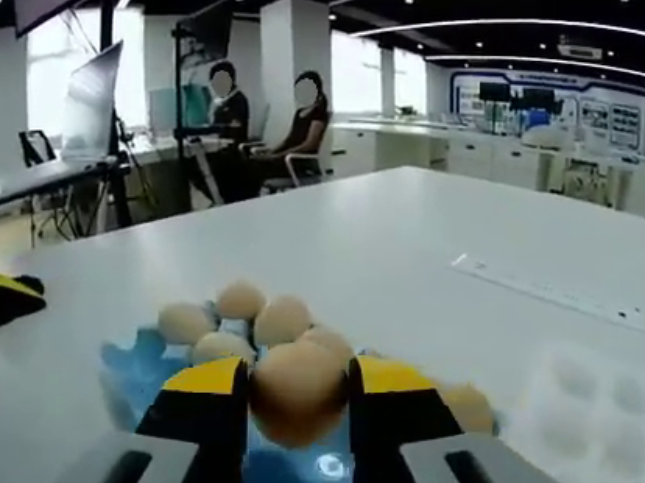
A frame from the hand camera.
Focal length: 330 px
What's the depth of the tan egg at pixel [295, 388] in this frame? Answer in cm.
Maybe 10.2 cm.

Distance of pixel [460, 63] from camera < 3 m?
No

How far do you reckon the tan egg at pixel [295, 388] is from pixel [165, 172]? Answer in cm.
I'd say 226.3 cm.

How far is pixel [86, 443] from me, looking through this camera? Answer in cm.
About 14.6 cm from the camera.

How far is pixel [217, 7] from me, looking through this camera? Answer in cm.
About 134.2 cm.

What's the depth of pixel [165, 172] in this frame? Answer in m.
The depth is 2.035 m.

